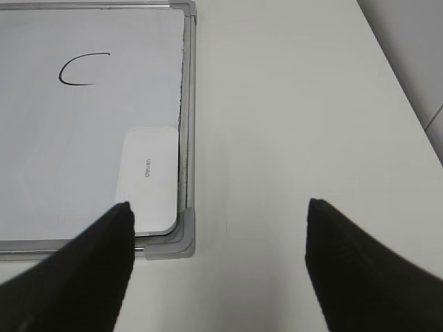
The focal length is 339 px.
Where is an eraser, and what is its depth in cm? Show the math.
Location: (149, 178)
Opposite edges: (117, 180), (177, 180)
Size in pixels = 177 - 117 = 60 px
Actual size ≈ 6.6 cm
Depth = focal length × actual size / size in pixels = 339 × 6.6 / 60 = 37.3 cm
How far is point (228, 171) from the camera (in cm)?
39.1
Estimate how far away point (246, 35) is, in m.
0.551
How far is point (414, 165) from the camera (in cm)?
39.9
